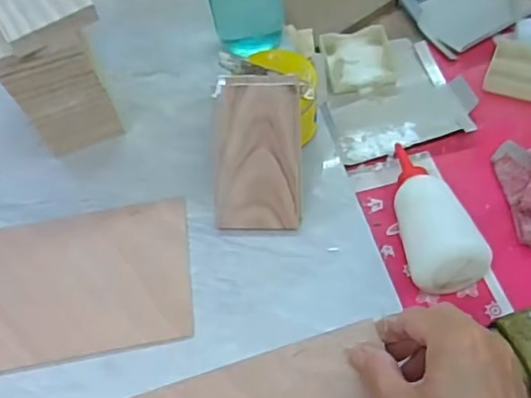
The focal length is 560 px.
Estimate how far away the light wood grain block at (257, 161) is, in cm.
49.0
